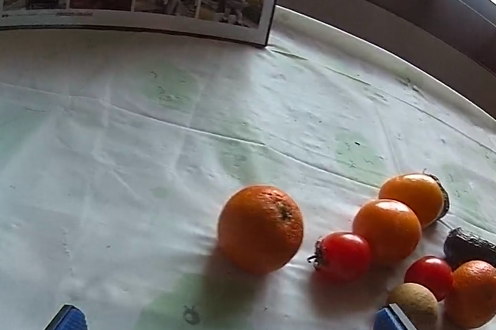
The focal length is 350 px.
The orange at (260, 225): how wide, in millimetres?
around 37 millimetres
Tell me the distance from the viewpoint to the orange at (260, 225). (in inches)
around 5.7 inches
